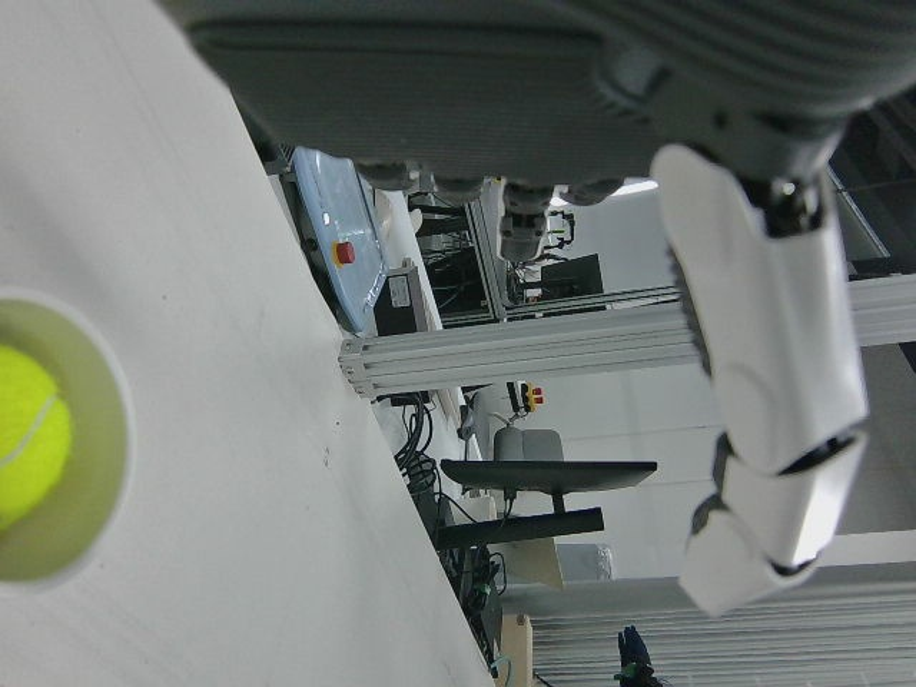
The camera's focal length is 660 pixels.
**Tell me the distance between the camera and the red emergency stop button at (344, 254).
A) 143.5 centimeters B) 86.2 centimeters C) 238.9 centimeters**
B

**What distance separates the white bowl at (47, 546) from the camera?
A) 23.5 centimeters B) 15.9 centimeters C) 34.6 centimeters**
A

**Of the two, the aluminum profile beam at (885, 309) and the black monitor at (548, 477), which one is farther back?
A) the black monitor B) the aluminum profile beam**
A

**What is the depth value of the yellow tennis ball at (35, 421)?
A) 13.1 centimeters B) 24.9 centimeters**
B

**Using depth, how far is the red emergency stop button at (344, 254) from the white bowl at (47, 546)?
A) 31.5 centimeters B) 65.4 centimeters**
B

